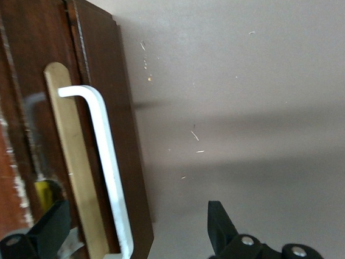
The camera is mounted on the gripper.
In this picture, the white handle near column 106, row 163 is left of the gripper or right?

left

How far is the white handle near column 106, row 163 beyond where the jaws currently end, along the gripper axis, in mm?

24 millimeters

